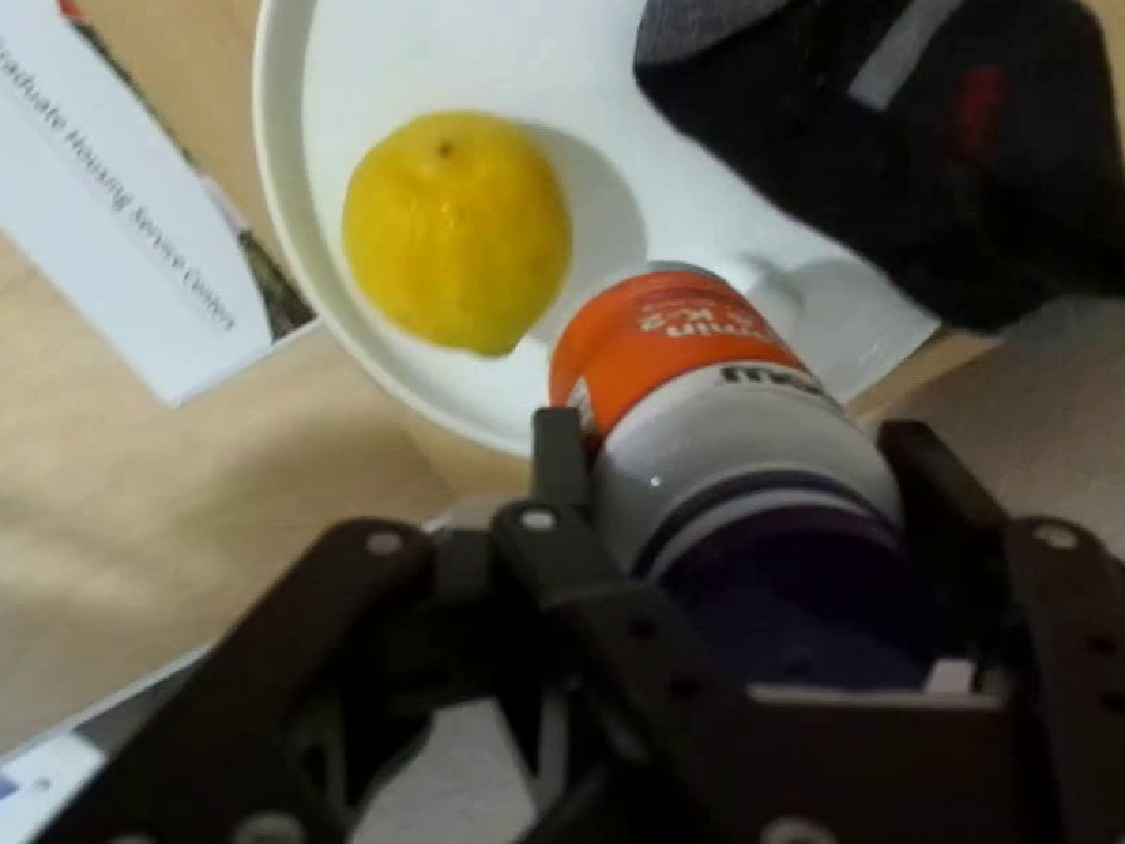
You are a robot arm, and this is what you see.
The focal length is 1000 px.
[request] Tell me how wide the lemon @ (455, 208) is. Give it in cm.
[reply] 6.6
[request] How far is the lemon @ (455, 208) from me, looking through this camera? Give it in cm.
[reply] 26.8
